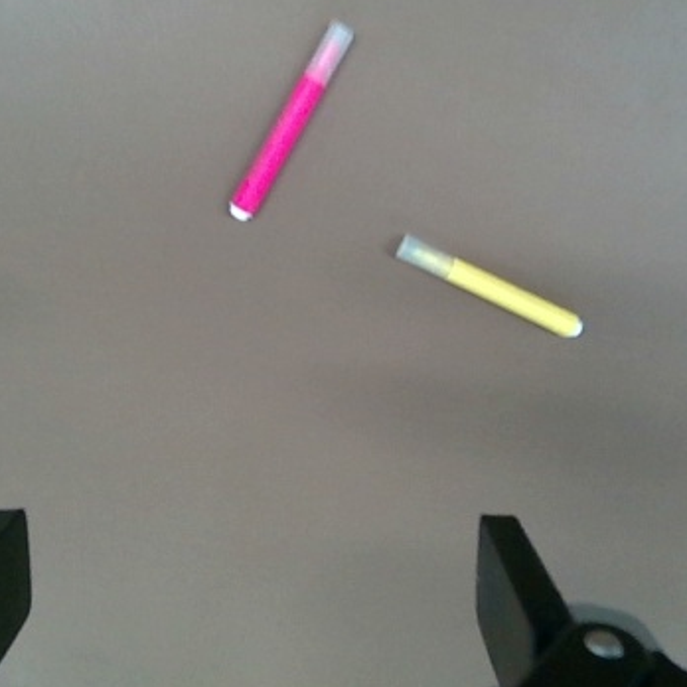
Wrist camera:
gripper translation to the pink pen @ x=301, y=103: Right: 0.7 cm, up: 11.6 cm and forward: 31.5 cm
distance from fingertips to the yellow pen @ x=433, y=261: 34.2 cm
